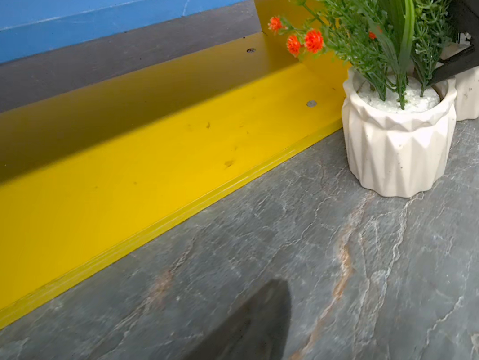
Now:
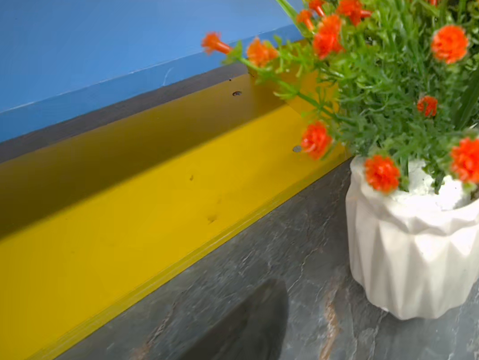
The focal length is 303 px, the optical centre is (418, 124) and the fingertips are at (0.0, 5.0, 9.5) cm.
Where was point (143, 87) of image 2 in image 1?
[163, 14]
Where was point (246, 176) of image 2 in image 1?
[261, 126]
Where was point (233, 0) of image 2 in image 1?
out of view
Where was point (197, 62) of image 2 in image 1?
out of view
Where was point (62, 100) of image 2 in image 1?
[86, 18]
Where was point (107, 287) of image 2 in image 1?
[130, 220]
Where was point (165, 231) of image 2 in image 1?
[183, 173]
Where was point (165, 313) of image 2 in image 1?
[185, 247]
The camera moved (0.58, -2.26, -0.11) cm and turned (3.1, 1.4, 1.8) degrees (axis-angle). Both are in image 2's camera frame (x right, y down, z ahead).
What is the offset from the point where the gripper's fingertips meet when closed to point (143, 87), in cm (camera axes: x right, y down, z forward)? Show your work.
Same point in image 1: (163, 14)
Lens distortion: small, but non-square pixels can throw off triangulation
Estimated depth ≈ 15.7 cm
Right of the camera ≈ -14.4 cm
Down from the camera ≈ -1.8 cm
Offset = (right, down, depth) − fingertips = (-14.4, -1.8, 15.7) − (0.0, 5.0, 9.5) = (-14.4, -6.8, 6.2) cm
Would the fingertips close on that exact spot? no
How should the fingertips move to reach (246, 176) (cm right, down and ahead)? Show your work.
Same point in image 1: (261, 126)
Lens distortion: small, but non-square pixels can throw off triangulation
Estimated depth ≈ 27.7 cm
Right of the camera ≈ -15.8 cm
Down from the camera ≈ 4.5 cm
Offset = (right, down, depth) − fingertips = (-15.8, 4.5, 27.7) − (0.0, 5.0, 9.5) = (-15.8, -0.5, 18.2) cm
Would the fingertips close on that exact spot? no
